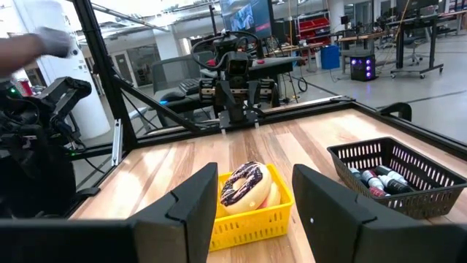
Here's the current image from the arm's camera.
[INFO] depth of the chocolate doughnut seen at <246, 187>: 30.6 cm
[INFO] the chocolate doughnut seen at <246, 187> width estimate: 7.6 cm
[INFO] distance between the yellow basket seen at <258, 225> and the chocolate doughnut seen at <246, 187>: 5.0 cm
